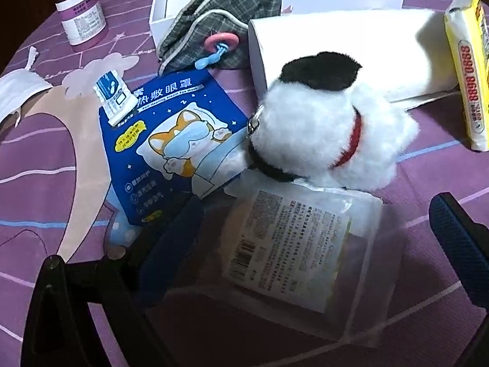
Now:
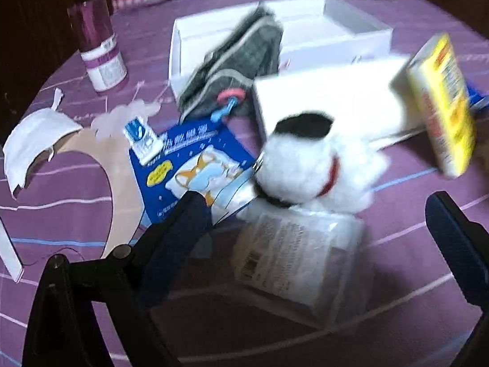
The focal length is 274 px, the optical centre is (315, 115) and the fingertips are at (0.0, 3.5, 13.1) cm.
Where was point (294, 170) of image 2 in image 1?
[306, 130]
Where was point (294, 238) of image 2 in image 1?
[298, 222]
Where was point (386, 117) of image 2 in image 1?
[413, 73]
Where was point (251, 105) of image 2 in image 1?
[245, 52]
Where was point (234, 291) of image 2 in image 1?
[222, 291]
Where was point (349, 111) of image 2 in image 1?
[371, 61]
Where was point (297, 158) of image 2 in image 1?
[309, 114]
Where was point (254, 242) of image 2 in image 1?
[248, 227]
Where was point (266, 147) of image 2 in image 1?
[266, 100]
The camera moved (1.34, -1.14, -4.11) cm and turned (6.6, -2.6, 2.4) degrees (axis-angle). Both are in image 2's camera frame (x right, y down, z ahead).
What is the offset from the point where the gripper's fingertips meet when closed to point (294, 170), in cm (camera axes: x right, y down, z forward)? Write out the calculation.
Same point in image 1: (306, 130)
Lens distortion: small
With the camera's turn undone = (306, 130) rotated by (-6.6, 2.6, -2.4) degrees = (320, 162)
Disparity in x = 320 − 294 = 26 px
Pixels from centre = 320 − 315 = 5 px
Depth = (focal length × move right − pixels from centre × move ahead) / disparity = (274 × 1.34 − 5 × (-4.11)) / 26 = (367.16 − (-20.55)) / 26 = 387.71 / 26 = 14.9 cm
Right of the camera = (x − centre x) × depth / focal length = (294 − 315) × 14.9 / 274 = -1.1 cm
Down from the camera = (y − centre y) × depth / focal length = (170 − 115) × 14.9 / 274 = 3.0 cm
Offset = (right, down, depth) − fingertips = (-1.1, 3.0, 14.9) − (0.0, 3.5, 13.1) = (-1.1, -0.5, 1.8) cm
Is that point where the fingertips would close? no
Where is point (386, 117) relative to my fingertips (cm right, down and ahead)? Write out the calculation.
Same point in image 1: (413, 73)
Lens distortion: small
With the camera's turn undone = (413, 73) rotated by (-6.6, 2.6, -2.4) degrees = (425, 100)
Disparity in x = 425 − 386 = 39 px
Pixels from centre = 425 − 315 = 110 px
Depth = (focal length × move right − pixels from centre × move ahead) / disparity = (274 × 1.34 − 110 × (-4.11)) / 39 = (367.16 − (-452.1)) / 39 = 819.26 / 39 = 21.0 cm
Right of the camera ≈ 5.6 cm
Down from the camera ≈ 0.1 cm
Offset = (right, down, depth) − fingertips = (5.6, 0.1, 21.0) − (0.0, 3.5, 13.1) = (5.6, -3.4, 7.9) cm
Is that point where the fingertips would close? no
